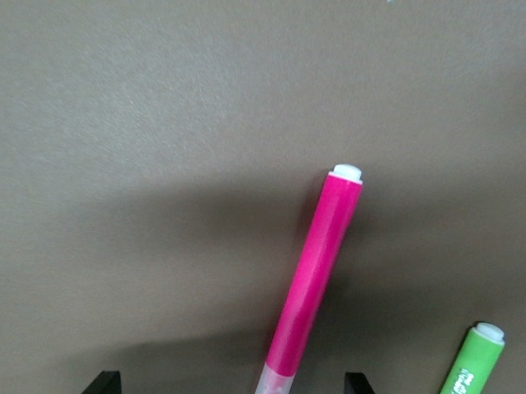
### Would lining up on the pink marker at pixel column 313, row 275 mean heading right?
yep

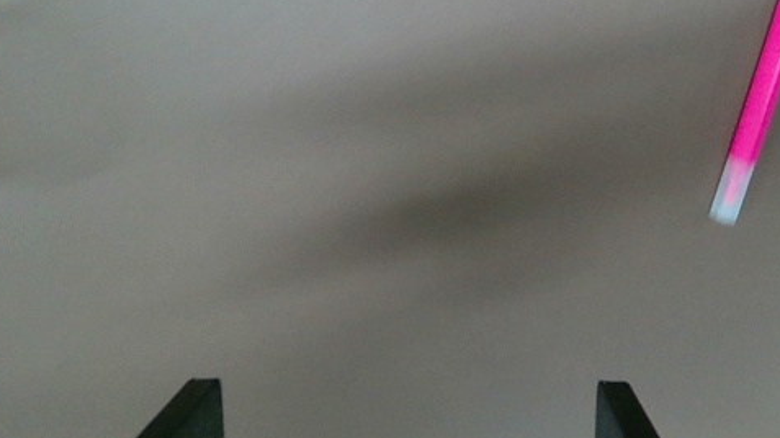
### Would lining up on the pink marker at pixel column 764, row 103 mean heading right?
yep

